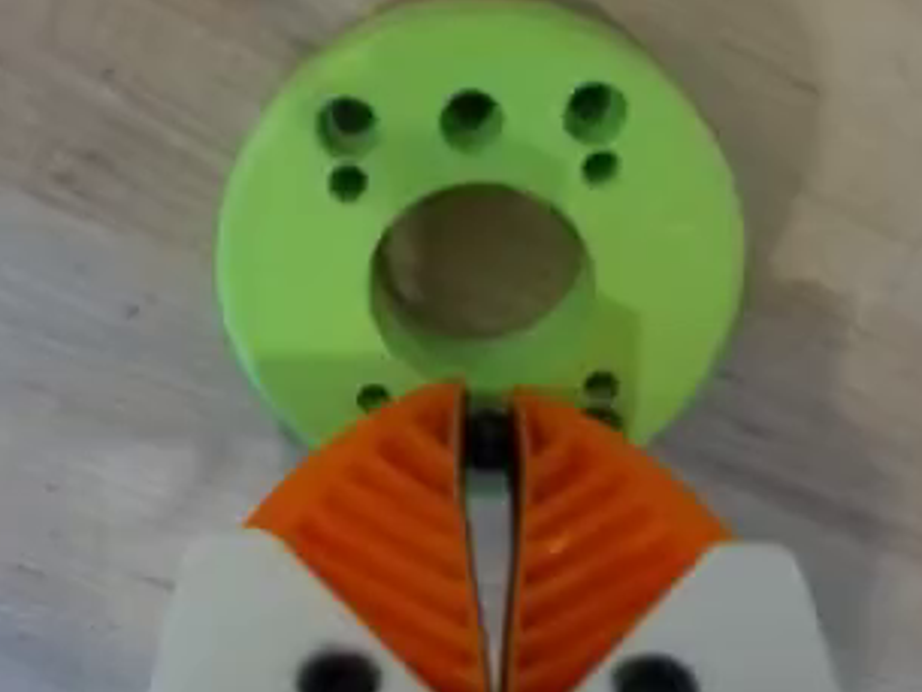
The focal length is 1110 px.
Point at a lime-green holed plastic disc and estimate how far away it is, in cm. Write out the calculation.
Location: (476, 89)
Opposite edges: (221, 222), (738, 217)
Apparent size = √((738 - 221)² + (222 - 217)²) = 517 px
Physical size ≈ 8.8 cm
Depth = focal length · physical size / apparent size = 1110 · 8.8 / 517 = 18.9 cm
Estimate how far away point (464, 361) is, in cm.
20.9
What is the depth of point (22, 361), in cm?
21.8
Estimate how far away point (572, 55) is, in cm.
17.5
